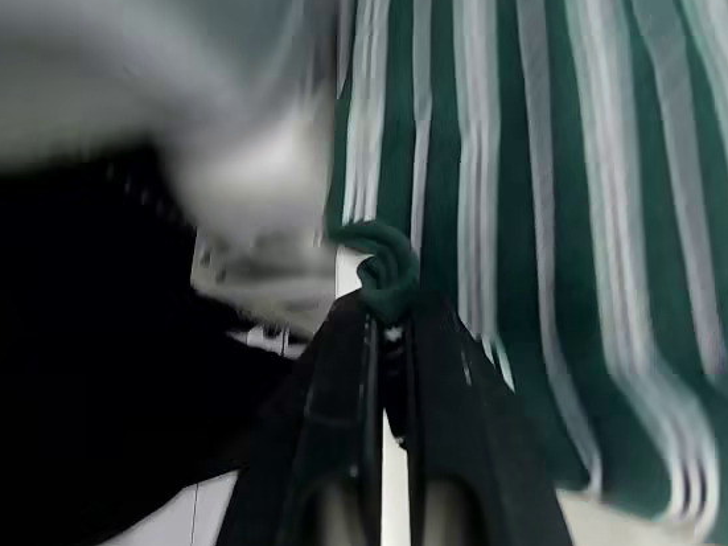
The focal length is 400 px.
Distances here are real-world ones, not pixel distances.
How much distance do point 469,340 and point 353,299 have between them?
25 mm

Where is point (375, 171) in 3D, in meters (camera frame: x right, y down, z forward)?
(0.004, -0.033, 0.130)

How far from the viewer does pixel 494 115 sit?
129 millimetres

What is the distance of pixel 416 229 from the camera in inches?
4.67

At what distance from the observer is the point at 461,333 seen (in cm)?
7.1

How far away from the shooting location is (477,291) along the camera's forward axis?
0.111 meters

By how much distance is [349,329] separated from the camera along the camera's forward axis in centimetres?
7.3

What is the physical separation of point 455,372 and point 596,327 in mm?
60

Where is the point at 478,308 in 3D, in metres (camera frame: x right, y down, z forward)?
(0.032, 0.010, 0.110)

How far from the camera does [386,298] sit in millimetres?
81

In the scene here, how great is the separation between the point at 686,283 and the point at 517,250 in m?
0.042

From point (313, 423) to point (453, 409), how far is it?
2.1 centimetres

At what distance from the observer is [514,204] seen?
11.8 cm

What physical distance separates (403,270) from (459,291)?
1.26 inches

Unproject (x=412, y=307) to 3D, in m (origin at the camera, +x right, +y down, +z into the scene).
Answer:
(0.010, 0.007, 0.078)

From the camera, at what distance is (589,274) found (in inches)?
4.16

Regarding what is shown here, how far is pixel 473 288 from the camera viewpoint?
0.111 meters
